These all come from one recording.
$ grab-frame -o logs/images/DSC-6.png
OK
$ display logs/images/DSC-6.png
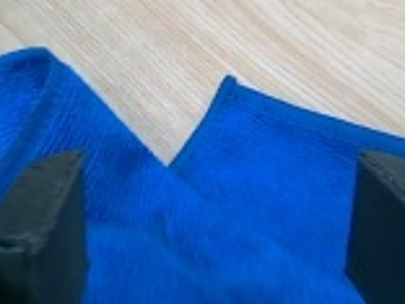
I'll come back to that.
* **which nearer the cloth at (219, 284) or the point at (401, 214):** The point at (401, 214).
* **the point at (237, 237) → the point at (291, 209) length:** 2 cm.
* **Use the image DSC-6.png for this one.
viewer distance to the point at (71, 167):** 9 cm.
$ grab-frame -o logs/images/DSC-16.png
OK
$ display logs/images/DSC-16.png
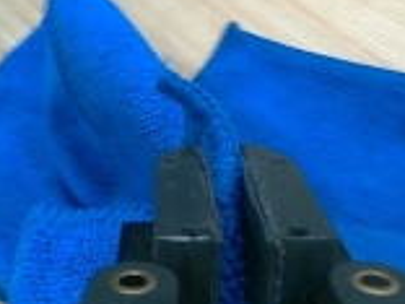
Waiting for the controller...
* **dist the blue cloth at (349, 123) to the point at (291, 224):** 13 cm.
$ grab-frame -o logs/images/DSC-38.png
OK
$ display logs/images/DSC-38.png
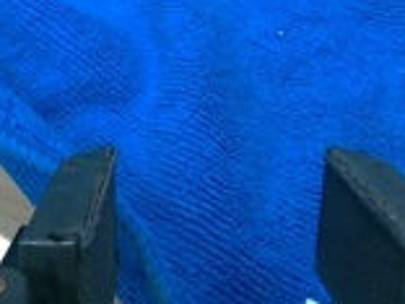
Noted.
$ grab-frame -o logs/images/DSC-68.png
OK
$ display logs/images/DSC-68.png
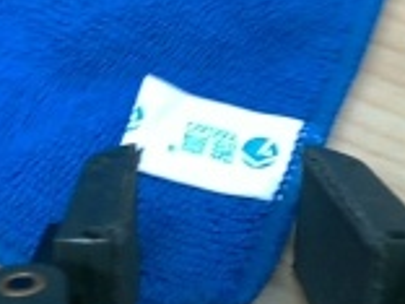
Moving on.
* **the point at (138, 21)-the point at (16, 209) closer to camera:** The point at (16, 209).
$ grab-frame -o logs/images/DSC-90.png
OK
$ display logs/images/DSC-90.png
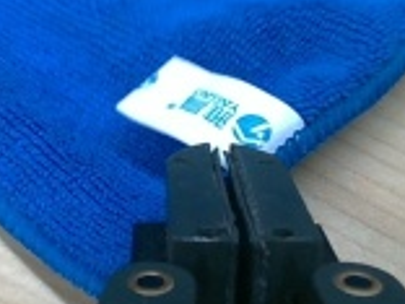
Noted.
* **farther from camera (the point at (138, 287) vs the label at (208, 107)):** The label at (208, 107).
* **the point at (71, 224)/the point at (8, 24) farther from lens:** The point at (8, 24).
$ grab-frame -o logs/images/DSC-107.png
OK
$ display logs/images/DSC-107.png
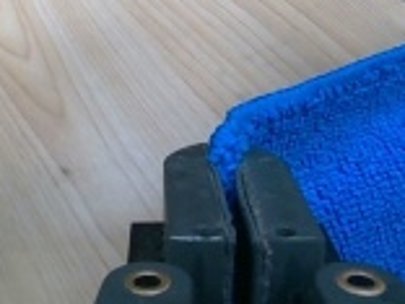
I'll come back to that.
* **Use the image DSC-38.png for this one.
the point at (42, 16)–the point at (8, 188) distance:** 5 cm.
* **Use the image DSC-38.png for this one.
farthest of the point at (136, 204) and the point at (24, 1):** The point at (24, 1).
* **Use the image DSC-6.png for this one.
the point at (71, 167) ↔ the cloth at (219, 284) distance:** 9 cm.
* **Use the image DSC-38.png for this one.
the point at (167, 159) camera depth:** 14 cm.
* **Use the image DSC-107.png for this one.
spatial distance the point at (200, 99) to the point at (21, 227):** 9 cm.
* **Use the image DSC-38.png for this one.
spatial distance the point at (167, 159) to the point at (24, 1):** 7 cm.
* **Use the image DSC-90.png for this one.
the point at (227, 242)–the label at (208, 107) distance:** 4 cm.
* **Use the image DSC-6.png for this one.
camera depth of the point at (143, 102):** 22 cm.
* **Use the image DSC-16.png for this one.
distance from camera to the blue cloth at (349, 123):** 21 cm.
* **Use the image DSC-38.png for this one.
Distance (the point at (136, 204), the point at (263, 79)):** 6 cm.
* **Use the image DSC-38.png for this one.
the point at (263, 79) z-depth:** 16 cm.
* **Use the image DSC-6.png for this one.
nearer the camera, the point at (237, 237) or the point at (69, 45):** The point at (237, 237).
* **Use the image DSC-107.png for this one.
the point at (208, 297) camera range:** 8 cm.
